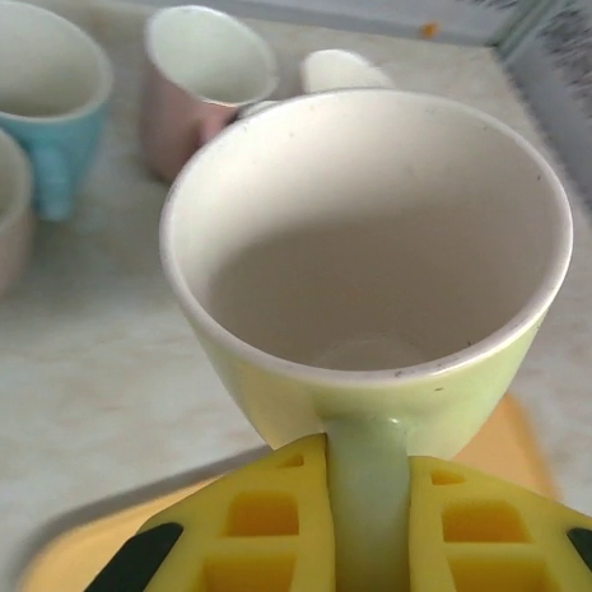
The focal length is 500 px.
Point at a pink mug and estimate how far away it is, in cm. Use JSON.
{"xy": [211, 69], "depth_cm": 34.6}
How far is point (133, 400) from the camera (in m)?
0.315
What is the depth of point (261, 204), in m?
0.126
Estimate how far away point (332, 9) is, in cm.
61.0
